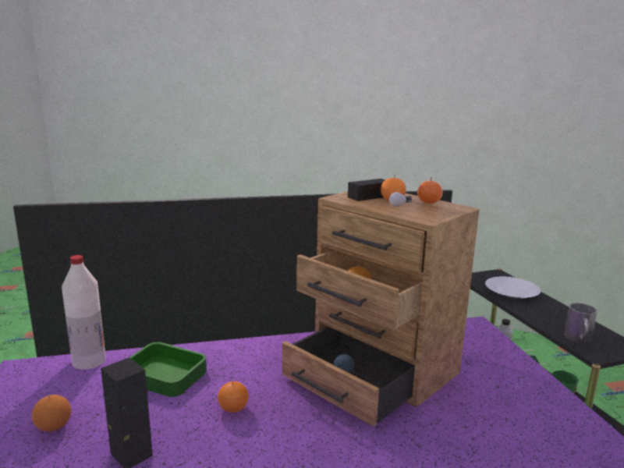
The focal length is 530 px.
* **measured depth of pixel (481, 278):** 2.0 meters.
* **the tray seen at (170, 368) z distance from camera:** 1.5 meters.
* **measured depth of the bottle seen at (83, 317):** 1.4 meters.
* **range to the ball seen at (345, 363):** 1.4 meters.
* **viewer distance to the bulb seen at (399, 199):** 1.3 meters.
